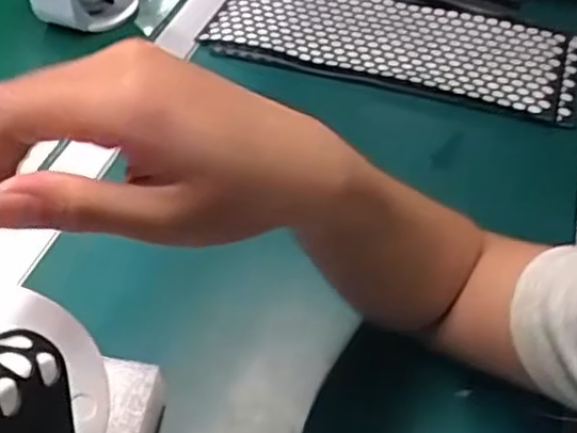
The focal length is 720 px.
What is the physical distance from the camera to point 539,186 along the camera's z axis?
62.5 cm

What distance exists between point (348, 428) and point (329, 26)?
412 mm

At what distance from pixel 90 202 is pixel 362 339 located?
279 millimetres

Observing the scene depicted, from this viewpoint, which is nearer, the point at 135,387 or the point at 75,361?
the point at 75,361

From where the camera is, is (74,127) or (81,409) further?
(81,409)

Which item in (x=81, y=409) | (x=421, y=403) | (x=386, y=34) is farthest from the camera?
(x=386, y=34)

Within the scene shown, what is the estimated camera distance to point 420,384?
43.2 centimetres

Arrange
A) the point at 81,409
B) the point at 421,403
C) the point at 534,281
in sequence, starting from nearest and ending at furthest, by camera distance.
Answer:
the point at 81,409
the point at 534,281
the point at 421,403

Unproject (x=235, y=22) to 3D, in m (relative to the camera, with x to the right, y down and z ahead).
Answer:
(-0.052, -0.186, 0.695)

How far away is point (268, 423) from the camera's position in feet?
1.338

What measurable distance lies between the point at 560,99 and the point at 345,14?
0.219m

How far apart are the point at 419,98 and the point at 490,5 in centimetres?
16.6

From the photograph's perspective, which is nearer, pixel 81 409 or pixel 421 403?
pixel 81 409

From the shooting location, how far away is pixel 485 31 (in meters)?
0.691

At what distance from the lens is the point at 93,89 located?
0.204 metres

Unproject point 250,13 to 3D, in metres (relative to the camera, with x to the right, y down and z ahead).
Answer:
(-0.038, -0.197, 0.703)

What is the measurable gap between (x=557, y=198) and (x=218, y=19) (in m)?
0.351

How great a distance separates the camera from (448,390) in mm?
427

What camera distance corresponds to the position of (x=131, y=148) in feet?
0.670

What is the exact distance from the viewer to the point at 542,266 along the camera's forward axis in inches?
14.14

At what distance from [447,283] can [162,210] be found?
0.207 metres

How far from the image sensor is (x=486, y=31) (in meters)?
0.692

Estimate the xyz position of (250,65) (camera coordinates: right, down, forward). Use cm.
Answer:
(-3.5, -13.6, 65.3)
